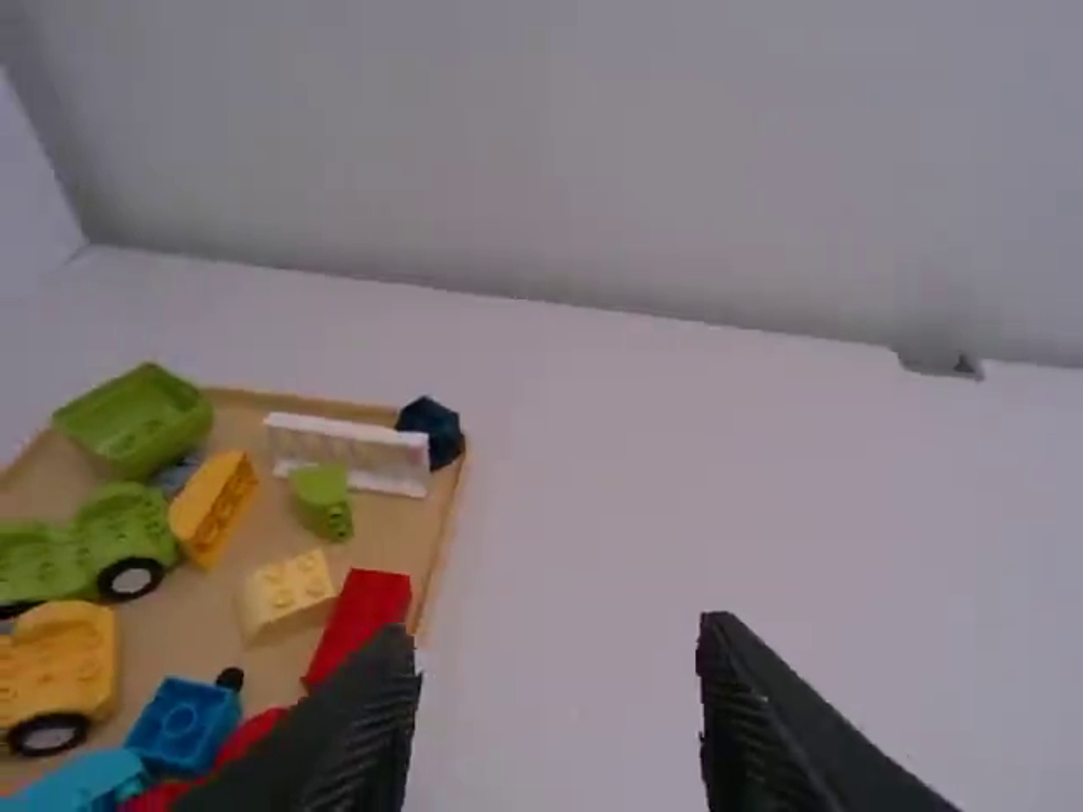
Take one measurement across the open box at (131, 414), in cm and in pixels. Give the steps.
Actual size ≈ 6.2 cm
Opposite edges: (110, 381), (165, 467)
Apparent size = √((165 - 110)² + (467 - 381)²) = 102 px
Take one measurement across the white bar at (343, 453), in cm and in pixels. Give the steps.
Actual size ≈ 9.6 cm
Opposite edges: (269, 442), (428, 467)
Apparent size = √((428 - 269)² + (467 - 442)²) = 161 px
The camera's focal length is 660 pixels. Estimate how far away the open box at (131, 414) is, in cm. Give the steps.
Depth = focal length · actual size / apparent size = 660 · 6.2 / 102 = 40.1 cm
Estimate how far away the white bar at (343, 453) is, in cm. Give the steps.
Depth = focal length · actual size / apparent size = 660 · 9.6 / 161 = 39.4 cm
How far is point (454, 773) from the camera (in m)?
0.295
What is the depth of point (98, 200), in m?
0.594
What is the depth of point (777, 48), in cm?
44.6
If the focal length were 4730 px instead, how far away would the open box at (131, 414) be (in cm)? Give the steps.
Depth = focal length · actual size / apparent size = 4730 · 6.2 / 102 = 287.5 cm
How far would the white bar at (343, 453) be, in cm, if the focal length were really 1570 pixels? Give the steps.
Depth = focal length · actual size / apparent size = 1570 · 9.6 / 161 = 93.6 cm
